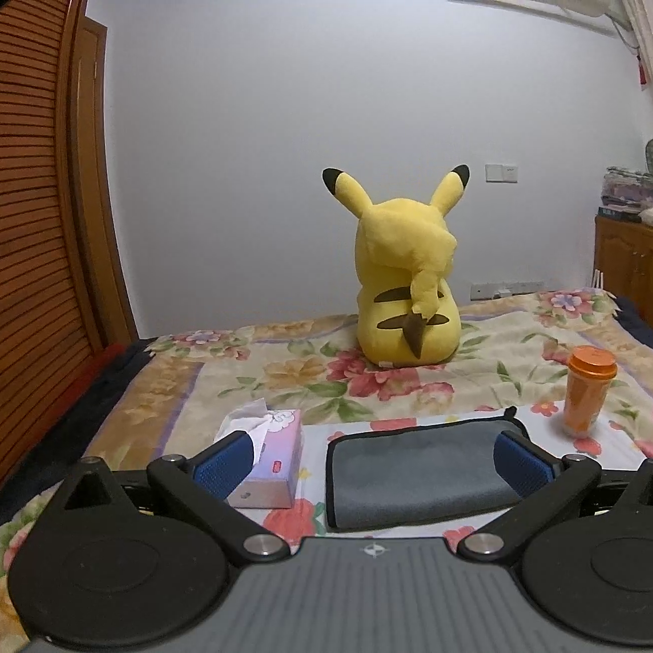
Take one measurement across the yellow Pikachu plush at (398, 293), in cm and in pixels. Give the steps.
True size ≈ 36.1 cm
Edge pixels: (396, 198), (400, 366)
Apparent size = √((400 - 396)² + (366 - 198)²) = 168 px
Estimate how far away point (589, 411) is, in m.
0.49
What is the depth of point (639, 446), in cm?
49.6
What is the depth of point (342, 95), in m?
1.40
